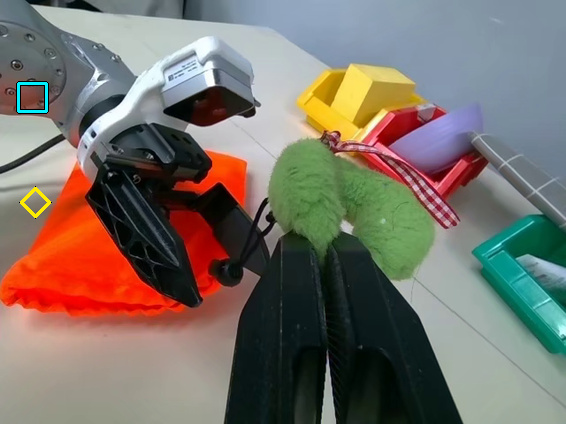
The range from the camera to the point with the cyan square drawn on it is 19 cm.
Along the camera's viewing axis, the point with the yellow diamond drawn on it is 27 cm out.
